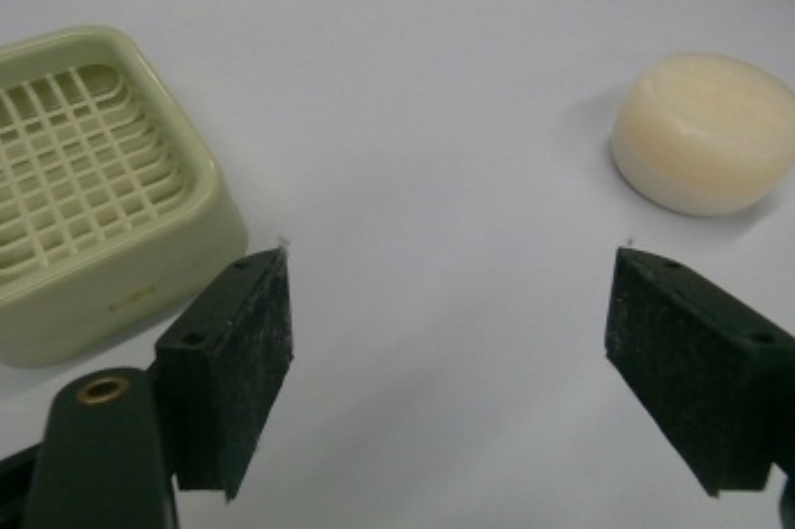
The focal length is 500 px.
How broad is the soap bar @ [711, 132]? [cm] Digits only. 6.3
Length of the straight line joining the soap bar @ [711, 132] and the soap dish @ [58, 185]? [cm] Digits only. 23.2
